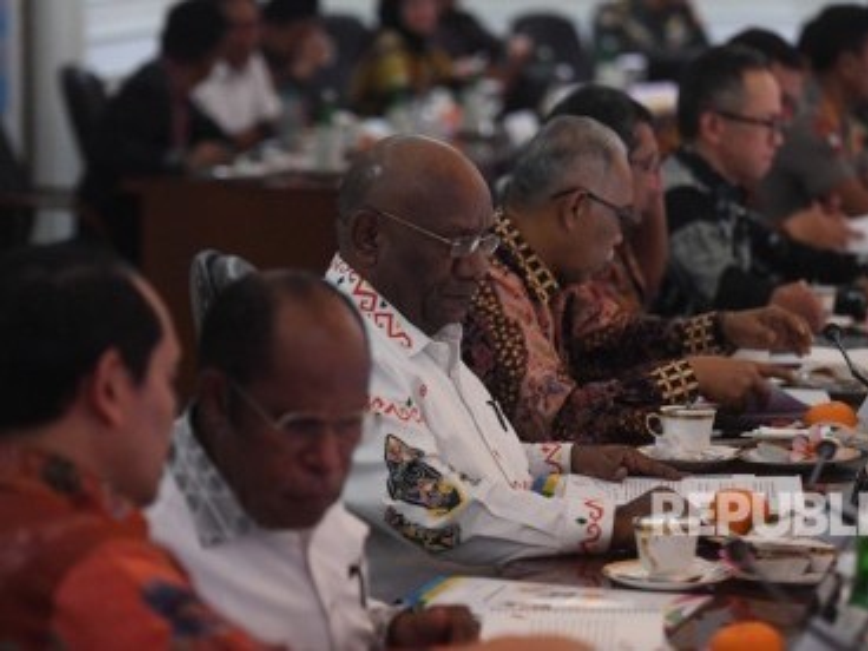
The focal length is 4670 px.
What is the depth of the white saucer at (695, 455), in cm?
609.6
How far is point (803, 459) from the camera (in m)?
6.077
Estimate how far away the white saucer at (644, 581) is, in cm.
492.3
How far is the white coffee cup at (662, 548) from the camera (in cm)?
490.9
